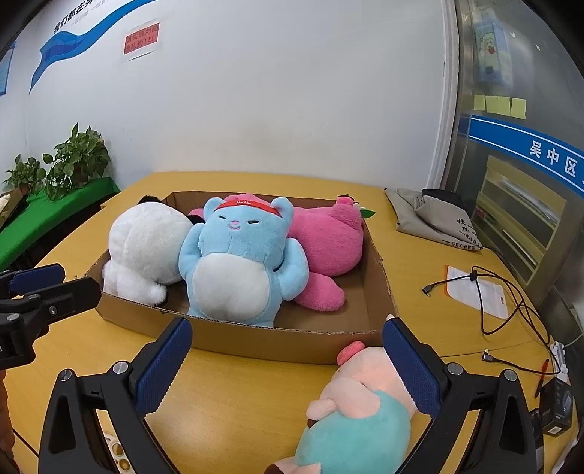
So how far away from us is the spot at (397, 403) in this picture? Use inches.
5.8

So how far away from us is the spot at (390, 237) in this picture? Use inches.
23.0

So how far away from us is the spot at (247, 95) in this picture? Use inches.
31.8

So how far away from us is the spot at (207, 377) in this picture? Use inches.
9.4

So how far away from us is the spot at (201, 67) in this picture? Use inches.
29.2

So how far away from us is the spot at (122, 269) in this picture? Use inches.
10.6

How much distance separates the camera from the spot at (412, 317)? Use inches.
13.7

